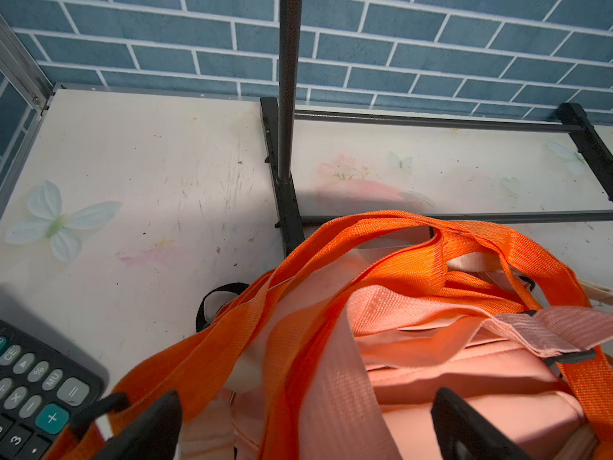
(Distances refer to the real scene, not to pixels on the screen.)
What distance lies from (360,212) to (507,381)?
0.779 ft

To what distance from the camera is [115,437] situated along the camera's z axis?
6.4 centimetres

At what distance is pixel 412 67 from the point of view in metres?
0.449

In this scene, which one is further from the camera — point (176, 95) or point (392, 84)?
point (392, 84)

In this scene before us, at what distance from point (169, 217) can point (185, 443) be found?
24.5 cm

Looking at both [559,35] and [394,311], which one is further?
[559,35]

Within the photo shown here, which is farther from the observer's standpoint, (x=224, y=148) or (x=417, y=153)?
(x=417, y=153)

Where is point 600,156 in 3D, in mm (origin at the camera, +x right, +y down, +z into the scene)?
(551, -128, 490)

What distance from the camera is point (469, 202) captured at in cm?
41.2

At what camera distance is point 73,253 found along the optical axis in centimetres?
28.7

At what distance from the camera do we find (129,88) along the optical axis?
1.377 feet

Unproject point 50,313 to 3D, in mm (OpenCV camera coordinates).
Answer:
(-259, 79, 257)

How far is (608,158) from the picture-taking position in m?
0.481

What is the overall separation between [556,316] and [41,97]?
2.210 feet

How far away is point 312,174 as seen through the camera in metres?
0.390

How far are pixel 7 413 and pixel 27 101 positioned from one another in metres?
0.410

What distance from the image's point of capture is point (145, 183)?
34.3 centimetres
